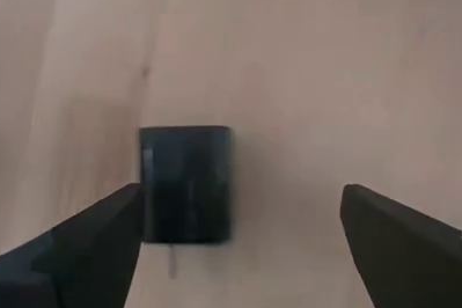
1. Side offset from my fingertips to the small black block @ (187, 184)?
Left by 16 mm.
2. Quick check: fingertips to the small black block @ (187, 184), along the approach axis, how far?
9 mm.
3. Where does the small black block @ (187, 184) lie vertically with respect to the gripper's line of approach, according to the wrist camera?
Up by 4 mm.
